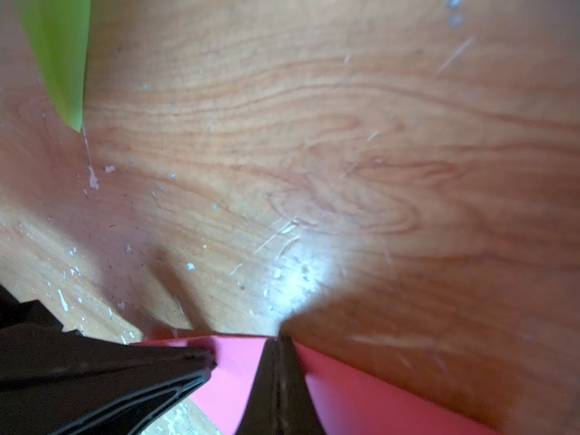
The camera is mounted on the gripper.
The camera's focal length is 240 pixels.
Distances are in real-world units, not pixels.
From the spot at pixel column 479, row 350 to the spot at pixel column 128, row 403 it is 4.8 inches.
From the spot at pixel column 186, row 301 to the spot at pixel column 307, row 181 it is 3.5 inches.
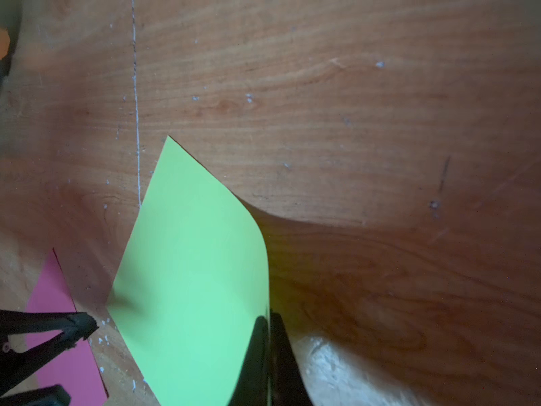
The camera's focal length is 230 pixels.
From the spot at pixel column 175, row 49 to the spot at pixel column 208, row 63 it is 1.2 inches.
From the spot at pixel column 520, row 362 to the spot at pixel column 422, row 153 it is 2.6 inches.
